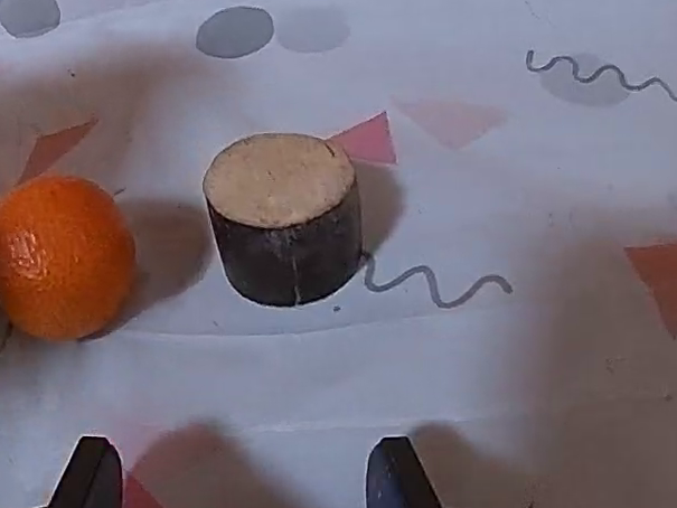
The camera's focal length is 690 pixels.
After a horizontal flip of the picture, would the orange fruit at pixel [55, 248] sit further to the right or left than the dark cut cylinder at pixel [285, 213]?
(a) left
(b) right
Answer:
b
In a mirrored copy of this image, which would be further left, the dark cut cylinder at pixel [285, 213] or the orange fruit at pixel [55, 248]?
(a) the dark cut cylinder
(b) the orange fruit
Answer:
a
